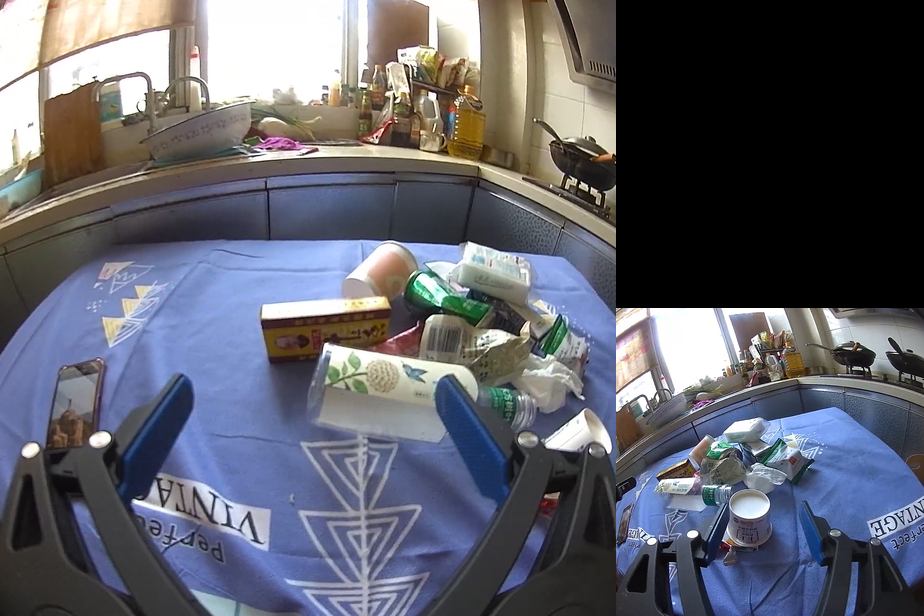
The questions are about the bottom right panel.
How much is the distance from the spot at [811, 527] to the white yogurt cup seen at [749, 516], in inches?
3.6 inches
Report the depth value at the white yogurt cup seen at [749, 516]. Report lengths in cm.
15.9 centimeters
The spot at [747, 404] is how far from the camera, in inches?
32.8 inches
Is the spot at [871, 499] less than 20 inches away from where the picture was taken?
yes
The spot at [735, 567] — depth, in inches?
6.3 inches
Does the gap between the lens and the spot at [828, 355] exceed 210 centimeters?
no
